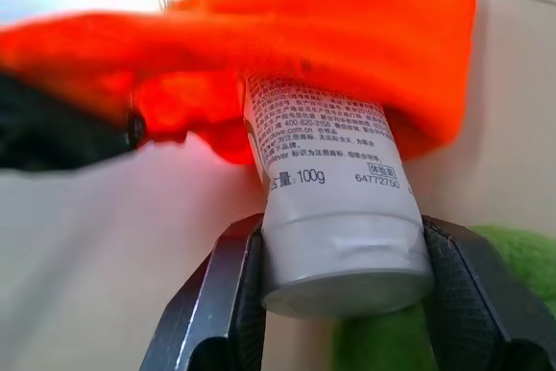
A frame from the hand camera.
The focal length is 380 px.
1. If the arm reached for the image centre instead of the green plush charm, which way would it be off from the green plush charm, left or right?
left
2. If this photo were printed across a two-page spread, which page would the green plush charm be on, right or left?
right
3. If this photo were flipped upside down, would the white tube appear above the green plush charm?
no
